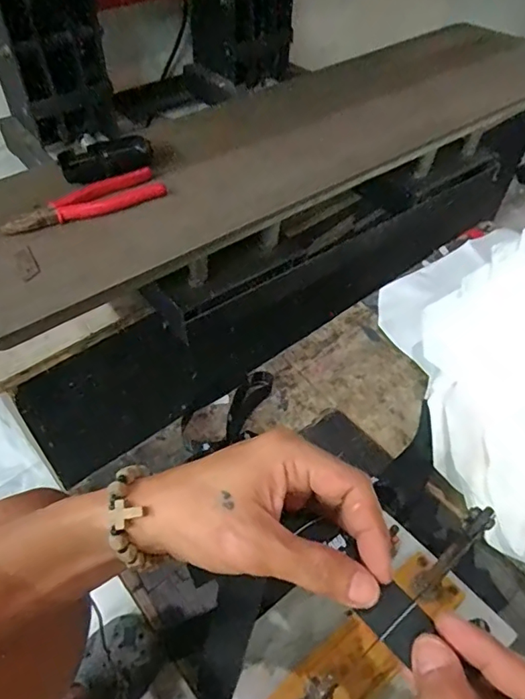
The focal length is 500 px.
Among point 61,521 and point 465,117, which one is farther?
point 465,117

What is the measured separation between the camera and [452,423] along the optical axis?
20.74 inches

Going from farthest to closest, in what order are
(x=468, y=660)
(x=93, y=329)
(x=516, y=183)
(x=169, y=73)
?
(x=516, y=183) > (x=169, y=73) > (x=93, y=329) > (x=468, y=660)

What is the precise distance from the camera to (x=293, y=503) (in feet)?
0.929

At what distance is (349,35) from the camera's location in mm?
1511

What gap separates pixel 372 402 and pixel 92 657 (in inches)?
21.41

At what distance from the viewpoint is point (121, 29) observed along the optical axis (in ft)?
2.840

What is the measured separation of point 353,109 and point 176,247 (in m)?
0.407

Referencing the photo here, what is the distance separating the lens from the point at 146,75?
1.043 metres

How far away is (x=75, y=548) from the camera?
26.9 centimetres

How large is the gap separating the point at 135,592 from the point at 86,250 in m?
0.339

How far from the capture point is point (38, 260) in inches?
19.60

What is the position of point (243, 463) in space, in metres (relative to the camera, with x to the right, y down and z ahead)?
(-0.010, 0.059, 0.252)

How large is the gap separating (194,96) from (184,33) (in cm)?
11.3

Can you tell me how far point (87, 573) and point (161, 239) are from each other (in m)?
0.337

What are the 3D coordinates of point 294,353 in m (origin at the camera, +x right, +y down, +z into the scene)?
(0.038, 0.006, 0.644)

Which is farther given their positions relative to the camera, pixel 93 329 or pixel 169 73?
pixel 169 73

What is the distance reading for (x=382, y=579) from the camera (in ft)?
0.795

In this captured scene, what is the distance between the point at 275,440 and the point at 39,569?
16.0cm

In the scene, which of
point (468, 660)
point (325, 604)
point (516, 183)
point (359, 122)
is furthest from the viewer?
point (516, 183)

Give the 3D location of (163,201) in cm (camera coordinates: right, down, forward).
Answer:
(-11.3, -16.6, 56.4)

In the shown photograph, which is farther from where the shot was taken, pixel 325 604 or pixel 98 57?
pixel 98 57

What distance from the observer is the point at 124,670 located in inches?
26.86
